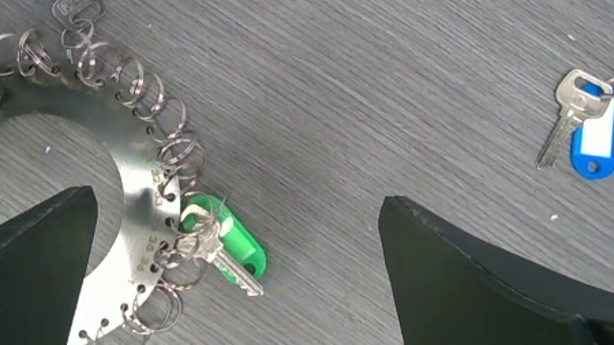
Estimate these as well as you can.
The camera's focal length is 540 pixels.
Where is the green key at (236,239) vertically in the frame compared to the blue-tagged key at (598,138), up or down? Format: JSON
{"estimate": "down"}
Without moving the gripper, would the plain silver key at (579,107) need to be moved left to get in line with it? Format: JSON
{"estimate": true}
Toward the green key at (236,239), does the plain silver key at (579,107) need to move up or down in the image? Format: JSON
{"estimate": "down"}
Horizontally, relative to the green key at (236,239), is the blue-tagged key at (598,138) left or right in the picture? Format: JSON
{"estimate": "right"}
